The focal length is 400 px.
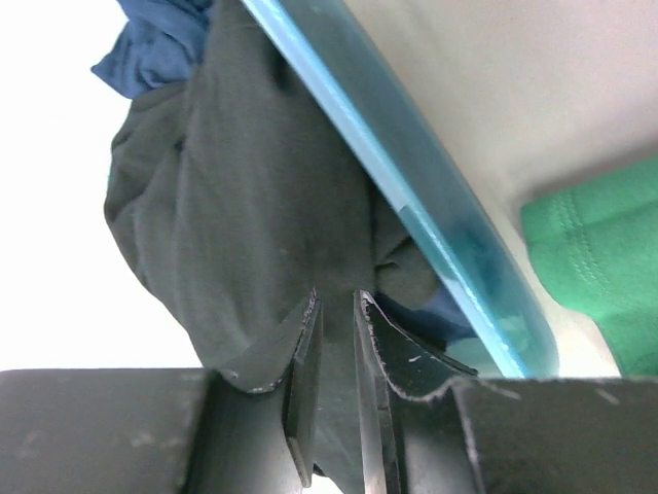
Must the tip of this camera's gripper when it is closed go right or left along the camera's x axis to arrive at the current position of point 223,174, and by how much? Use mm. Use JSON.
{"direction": "left", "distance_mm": 45}

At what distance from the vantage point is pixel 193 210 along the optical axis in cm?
17.3

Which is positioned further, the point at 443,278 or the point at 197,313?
the point at 197,313

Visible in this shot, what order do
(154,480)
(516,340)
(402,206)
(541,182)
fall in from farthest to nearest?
(541,182) → (516,340) → (402,206) → (154,480)

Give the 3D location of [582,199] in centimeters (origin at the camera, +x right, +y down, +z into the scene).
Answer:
(9.2, -1.8, 14.7)

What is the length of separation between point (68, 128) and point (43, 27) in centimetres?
8.3

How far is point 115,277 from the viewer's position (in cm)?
32.7

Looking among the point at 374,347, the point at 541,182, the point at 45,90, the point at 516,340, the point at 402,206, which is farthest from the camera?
the point at 45,90

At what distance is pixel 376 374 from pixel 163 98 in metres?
0.21

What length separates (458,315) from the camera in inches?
7.12

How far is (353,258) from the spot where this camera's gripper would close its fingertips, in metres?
0.02

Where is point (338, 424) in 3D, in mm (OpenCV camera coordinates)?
(2, 85, 193)

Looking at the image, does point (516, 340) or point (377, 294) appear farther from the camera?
point (377, 294)

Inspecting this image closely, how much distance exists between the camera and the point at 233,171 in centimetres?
15.6

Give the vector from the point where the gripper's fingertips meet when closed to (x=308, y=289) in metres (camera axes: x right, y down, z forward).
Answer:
(-0.011, -0.002, 0.010)

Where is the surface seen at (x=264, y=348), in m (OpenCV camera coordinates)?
(-0.016, 0.023, 0.091)

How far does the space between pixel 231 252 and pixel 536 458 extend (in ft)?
0.48

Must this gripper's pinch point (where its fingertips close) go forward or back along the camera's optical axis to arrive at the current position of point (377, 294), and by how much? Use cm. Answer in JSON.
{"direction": "forward", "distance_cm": 2.4}

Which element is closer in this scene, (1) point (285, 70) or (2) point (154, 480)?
(2) point (154, 480)

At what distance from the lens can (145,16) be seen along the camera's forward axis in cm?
20.8

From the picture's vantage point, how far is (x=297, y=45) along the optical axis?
0.381ft

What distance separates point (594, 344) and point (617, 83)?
0.12 metres

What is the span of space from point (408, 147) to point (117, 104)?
0.25 meters

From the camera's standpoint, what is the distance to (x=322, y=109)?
0.442 ft

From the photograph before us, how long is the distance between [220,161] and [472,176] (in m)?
0.12

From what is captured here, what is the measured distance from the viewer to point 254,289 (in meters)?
0.16

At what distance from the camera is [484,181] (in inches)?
7.36
